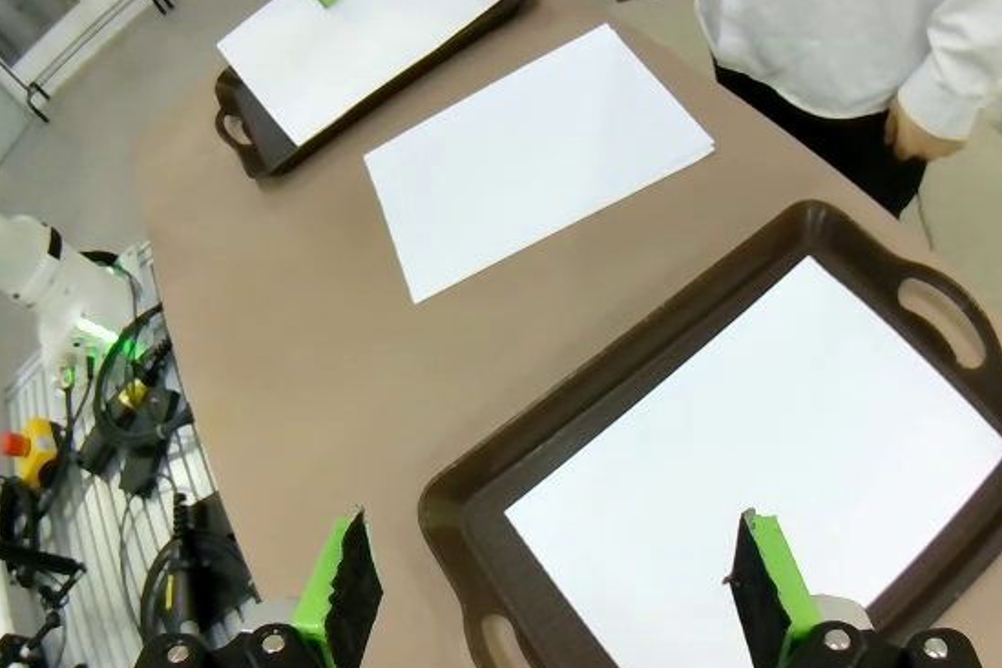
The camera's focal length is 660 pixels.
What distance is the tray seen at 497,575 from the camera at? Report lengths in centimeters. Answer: 43.7 centimeters from the camera.
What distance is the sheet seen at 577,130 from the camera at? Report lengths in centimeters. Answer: 60.5 centimeters from the camera.
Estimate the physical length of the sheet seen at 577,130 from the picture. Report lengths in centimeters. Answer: About 29.9 centimeters.
